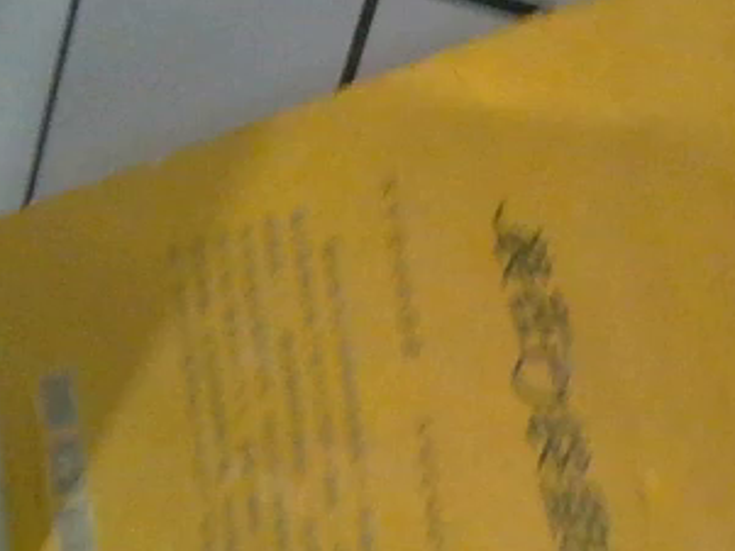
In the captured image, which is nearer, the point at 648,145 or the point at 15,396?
the point at 648,145

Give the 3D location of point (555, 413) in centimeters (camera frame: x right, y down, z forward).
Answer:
(2.9, 2.1, 14.6)

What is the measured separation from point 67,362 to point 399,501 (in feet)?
0.328

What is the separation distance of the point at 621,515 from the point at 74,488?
0.139 m

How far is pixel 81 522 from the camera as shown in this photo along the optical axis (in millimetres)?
227

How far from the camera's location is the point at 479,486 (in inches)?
6.13

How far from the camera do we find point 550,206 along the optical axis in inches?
5.83

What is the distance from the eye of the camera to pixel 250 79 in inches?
8.61

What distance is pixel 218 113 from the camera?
0.225 m

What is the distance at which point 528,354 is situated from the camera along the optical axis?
15.0cm

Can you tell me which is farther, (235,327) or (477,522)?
(235,327)

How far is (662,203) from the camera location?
0.136 meters

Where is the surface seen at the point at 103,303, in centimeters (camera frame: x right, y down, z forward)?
(-5.7, 0.7, 22.3)

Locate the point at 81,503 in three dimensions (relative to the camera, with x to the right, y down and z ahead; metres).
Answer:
(-0.064, 0.052, 0.227)

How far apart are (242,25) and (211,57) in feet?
0.038

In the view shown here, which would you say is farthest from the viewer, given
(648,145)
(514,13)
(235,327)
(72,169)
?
(72,169)

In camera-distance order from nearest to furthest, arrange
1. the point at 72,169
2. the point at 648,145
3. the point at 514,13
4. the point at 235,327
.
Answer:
the point at 648,145, the point at 514,13, the point at 235,327, the point at 72,169

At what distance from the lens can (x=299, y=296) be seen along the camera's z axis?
0.183 m

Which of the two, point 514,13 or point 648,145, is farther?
point 514,13

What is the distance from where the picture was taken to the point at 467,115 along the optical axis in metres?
0.159

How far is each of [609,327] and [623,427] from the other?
0.59 inches

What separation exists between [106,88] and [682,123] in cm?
16.3
